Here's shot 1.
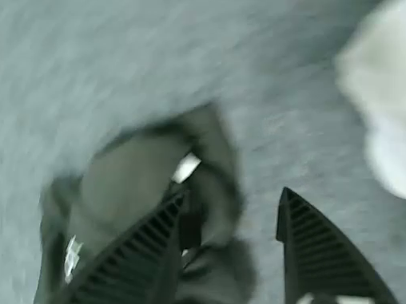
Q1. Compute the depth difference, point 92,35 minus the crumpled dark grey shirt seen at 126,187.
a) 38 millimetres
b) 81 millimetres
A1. a) 38 millimetres

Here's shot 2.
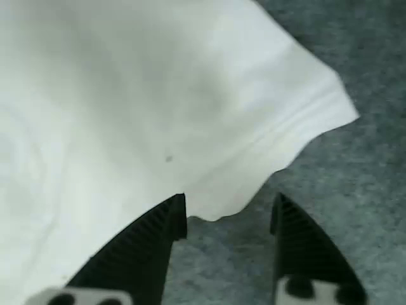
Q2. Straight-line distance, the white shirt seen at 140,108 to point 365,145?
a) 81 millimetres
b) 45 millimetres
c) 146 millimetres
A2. c) 146 millimetres

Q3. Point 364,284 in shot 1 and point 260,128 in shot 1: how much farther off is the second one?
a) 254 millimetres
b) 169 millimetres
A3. b) 169 millimetres

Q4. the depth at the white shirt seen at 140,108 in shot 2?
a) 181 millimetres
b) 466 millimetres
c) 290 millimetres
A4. a) 181 millimetres

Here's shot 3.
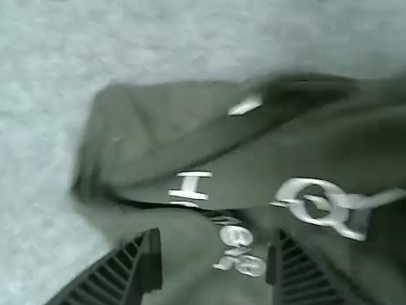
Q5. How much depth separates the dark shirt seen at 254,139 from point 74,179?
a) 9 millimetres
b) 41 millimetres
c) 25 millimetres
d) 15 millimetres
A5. b) 41 millimetres

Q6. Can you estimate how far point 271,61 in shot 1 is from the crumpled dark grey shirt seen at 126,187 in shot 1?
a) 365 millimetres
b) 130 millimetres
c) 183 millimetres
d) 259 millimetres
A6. b) 130 millimetres

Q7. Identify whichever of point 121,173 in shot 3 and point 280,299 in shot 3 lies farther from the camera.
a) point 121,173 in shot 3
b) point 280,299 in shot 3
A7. a) point 121,173 in shot 3

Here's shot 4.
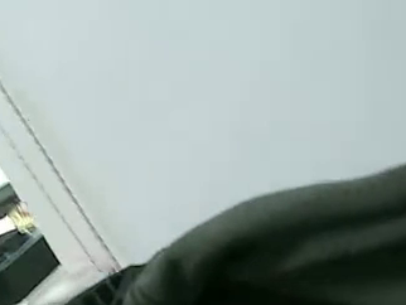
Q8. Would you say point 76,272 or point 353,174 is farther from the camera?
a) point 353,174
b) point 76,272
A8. b) point 76,272

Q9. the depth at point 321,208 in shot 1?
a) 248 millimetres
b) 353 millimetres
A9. a) 248 millimetres

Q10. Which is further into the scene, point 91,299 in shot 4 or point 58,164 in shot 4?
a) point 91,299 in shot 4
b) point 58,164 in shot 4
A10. b) point 58,164 in shot 4

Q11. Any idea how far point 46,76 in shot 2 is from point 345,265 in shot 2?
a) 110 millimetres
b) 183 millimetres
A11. b) 183 millimetres

